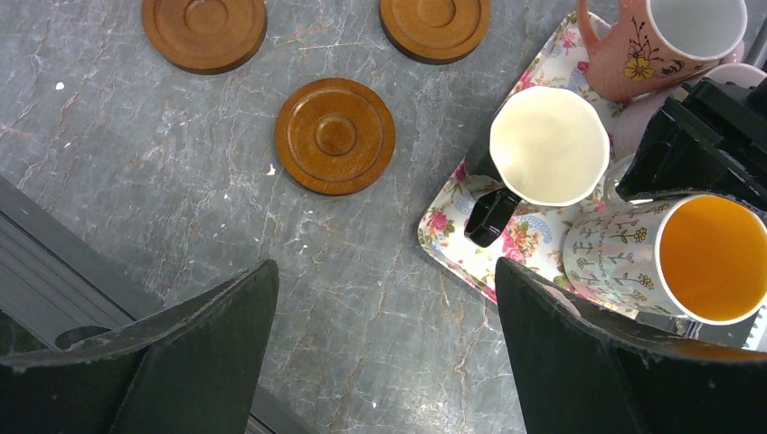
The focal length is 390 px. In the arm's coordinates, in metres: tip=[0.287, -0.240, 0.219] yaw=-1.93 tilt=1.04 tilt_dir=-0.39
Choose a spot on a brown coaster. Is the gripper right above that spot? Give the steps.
Brown coaster: pixel (334, 130)
Going straight down, the gripper lands at: (374, 273)
Error right in the image ≈ -0.037 m
Error up in the image ≈ 0.130 m
Image right, in the arm's axes = (cos(yaw), sin(yaw)) = (cos(-1.93), sin(-1.93)) = (-0.352, -0.936)
Image up, in the arm's axes = (-sin(yaw), cos(yaw)) = (0.936, -0.352)
Move = error right × image right + error up × image up = -0.037 × (-0.352, -0.936) + 0.130 × (0.936, -0.352) = (0.135, -0.011) m
New position = tip + move = (0.287, -0.240) + (0.135, -0.011) = (0.422, -0.251) m
Length of the move = √(0.135² + (-0.011)²) = 0.135 m
Lined up (within 0.02 m)? 0.135 ≥ 0.02, so no
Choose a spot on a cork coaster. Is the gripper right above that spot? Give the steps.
Cork coaster: pixel (435, 29)
Going straight down, the gripper lands at: (374, 273)
Error right in the image ≈ 0.059 m
Error up in the image ≈ 0.235 m
Image right, in the arm's axes = (cos(yaw), sin(yaw)) = (cos(-1.93), sin(-1.93)) = (-0.352, -0.936)
Image up, in the arm's axes = (-sin(yaw), cos(yaw)) = (0.936, -0.352)
Move = error right × image right + error up × image up = 0.059 × (-0.352, -0.936) + 0.235 × (0.936, -0.352) = (0.199, -0.138) m
New position = tip + move = (0.287, -0.240) + (0.199, -0.138) = (0.486, -0.378) m
Length of the move = √(0.199² + (-0.138)²) = 0.242 m
Lined up (within 0.02 m)? 0.242 ≥ 0.02, so no
